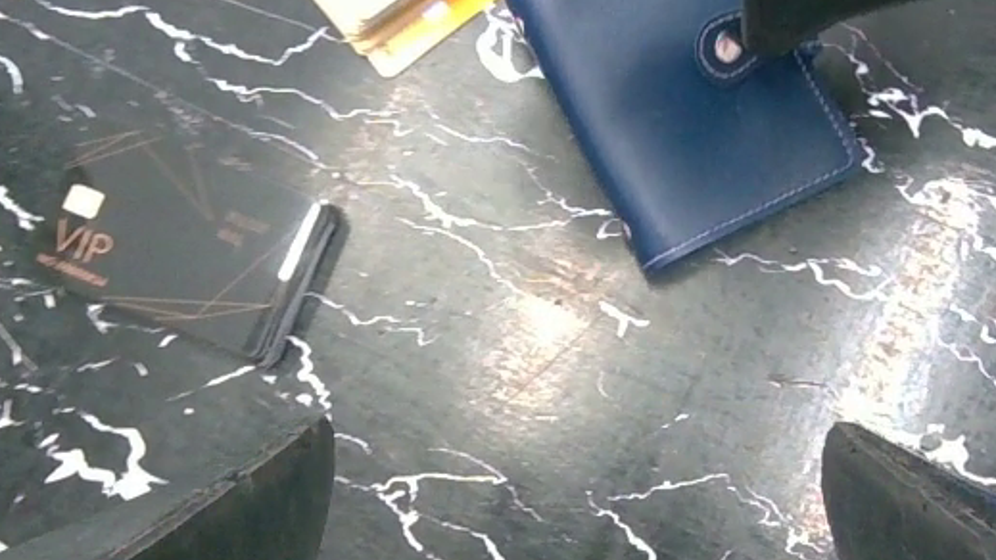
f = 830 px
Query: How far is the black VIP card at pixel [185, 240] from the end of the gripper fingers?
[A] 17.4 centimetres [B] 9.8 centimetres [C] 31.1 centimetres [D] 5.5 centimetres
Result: A
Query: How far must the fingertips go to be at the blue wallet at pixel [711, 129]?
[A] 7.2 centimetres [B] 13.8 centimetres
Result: B
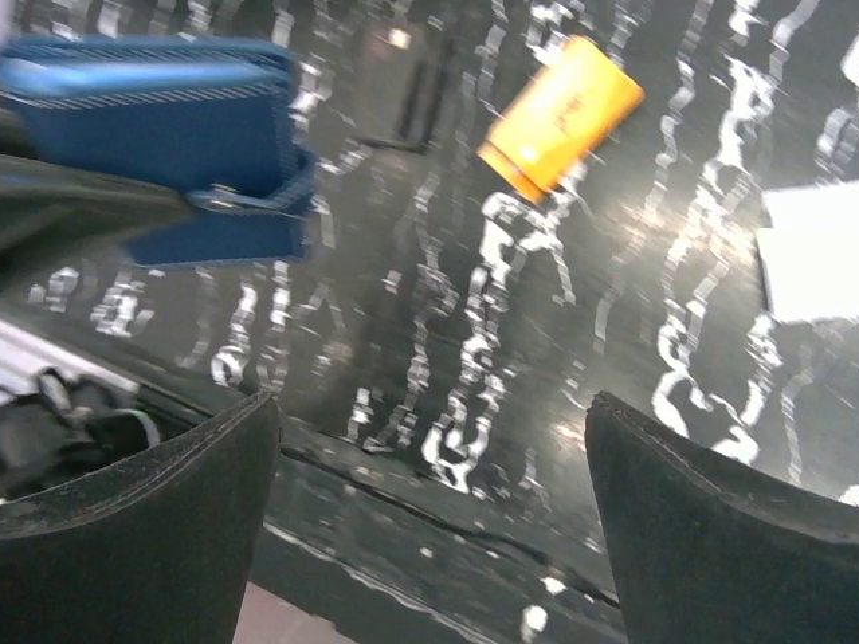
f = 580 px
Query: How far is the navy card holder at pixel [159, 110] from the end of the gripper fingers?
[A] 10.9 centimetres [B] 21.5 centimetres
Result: A
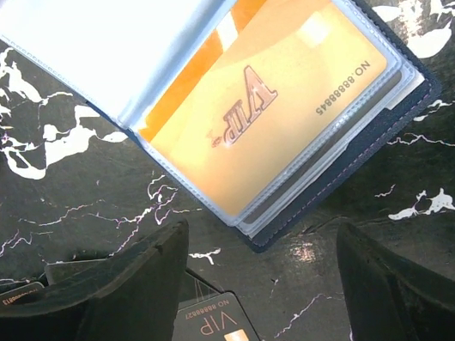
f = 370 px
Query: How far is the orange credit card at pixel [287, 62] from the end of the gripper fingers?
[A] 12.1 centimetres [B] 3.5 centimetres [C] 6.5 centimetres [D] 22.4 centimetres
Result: C
